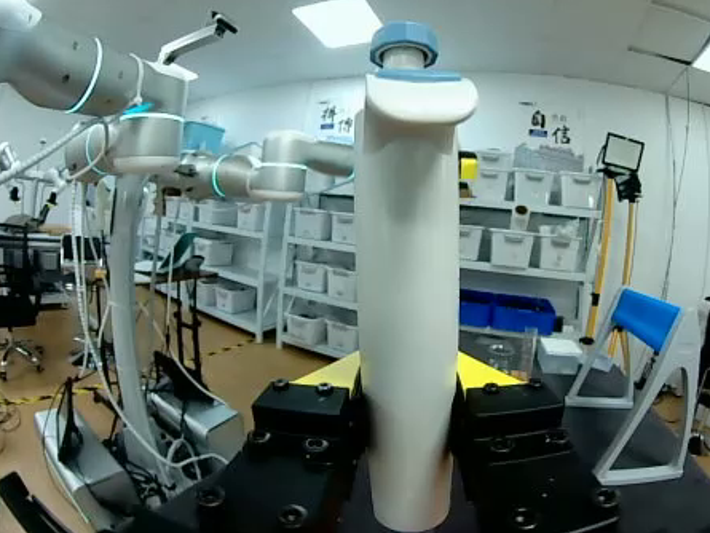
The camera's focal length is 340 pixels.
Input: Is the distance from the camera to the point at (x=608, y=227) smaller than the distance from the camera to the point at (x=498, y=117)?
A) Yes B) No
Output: A
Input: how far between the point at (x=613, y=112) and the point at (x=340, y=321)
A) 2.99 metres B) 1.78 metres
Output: A
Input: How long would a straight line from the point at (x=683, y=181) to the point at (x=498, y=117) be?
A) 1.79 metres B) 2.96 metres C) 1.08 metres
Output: A
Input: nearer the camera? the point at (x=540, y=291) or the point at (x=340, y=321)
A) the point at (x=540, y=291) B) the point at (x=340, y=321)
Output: A
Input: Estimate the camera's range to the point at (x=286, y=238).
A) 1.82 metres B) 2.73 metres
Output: B
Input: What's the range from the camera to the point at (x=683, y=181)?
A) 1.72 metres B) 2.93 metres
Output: A
